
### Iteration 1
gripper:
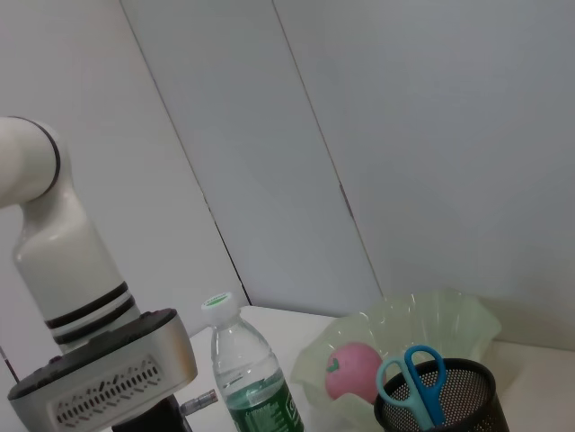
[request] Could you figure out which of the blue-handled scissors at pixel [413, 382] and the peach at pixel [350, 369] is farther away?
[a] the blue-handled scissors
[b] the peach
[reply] b

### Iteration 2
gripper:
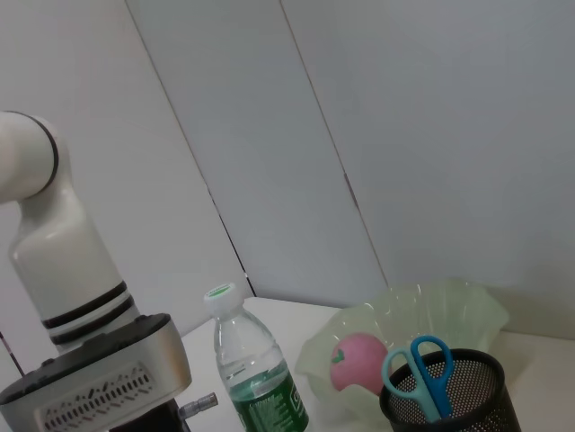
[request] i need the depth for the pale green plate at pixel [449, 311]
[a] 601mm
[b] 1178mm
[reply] a
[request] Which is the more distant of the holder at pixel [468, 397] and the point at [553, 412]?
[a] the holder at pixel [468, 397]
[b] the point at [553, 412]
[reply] b
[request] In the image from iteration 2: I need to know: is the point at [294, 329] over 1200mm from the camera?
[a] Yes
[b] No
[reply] b
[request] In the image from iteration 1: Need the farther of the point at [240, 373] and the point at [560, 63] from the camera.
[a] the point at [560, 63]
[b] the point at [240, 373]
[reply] b
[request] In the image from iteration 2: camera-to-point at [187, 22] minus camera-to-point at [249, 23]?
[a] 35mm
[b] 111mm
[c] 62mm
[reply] b
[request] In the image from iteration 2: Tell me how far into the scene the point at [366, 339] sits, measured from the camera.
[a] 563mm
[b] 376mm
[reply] a
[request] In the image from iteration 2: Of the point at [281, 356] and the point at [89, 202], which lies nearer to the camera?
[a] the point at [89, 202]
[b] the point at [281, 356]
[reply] b
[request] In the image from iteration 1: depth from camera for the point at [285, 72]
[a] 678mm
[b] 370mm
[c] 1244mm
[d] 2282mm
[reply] a
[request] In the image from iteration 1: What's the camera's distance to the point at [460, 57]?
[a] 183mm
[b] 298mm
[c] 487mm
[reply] c
